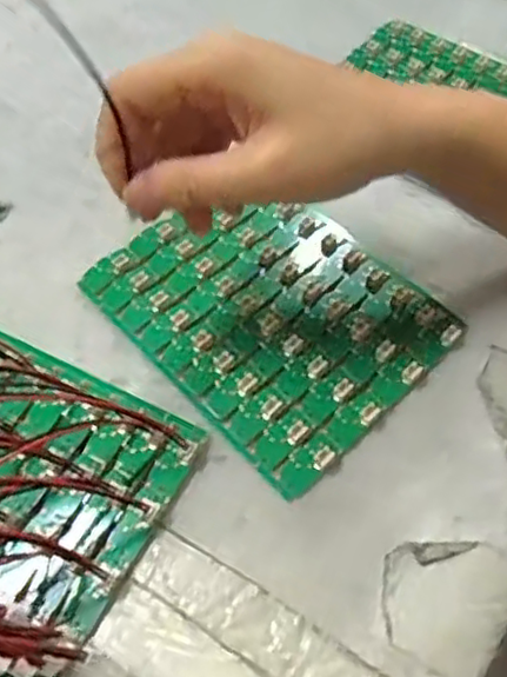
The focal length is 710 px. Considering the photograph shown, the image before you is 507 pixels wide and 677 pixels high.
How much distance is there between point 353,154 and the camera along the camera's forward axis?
0.873 feet

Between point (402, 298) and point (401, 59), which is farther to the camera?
point (401, 59)

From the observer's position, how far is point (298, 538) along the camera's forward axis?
1.016 feet

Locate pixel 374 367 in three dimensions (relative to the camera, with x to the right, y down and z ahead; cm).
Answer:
(5.9, 1.4, 34.4)

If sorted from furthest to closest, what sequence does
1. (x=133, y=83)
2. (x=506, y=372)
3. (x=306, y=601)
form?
(x=506, y=372) > (x=306, y=601) > (x=133, y=83)

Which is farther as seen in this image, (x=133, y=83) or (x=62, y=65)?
(x=62, y=65)

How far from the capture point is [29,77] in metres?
0.47

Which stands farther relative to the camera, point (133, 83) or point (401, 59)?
point (401, 59)

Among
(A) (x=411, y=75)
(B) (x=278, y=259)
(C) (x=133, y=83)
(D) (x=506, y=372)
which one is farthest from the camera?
(A) (x=411, y=75)

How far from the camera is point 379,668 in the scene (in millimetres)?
283

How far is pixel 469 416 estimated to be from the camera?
33.4cm

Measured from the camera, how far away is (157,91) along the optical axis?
0.863ft

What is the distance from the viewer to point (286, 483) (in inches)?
12.63

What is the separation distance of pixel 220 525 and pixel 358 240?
0.17m

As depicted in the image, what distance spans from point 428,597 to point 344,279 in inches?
6.19

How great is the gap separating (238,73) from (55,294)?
175mm

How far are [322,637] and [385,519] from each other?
0.174 feet

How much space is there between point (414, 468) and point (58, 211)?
244 mm

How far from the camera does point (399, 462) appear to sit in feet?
1.06

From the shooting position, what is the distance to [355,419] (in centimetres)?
33.3

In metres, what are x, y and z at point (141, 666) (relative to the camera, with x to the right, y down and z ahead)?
(-0.042, 0.125, 0.290)

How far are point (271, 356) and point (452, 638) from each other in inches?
5.68

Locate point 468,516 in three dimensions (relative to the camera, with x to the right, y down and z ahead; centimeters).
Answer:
(9.3, 7.6, 30.9)
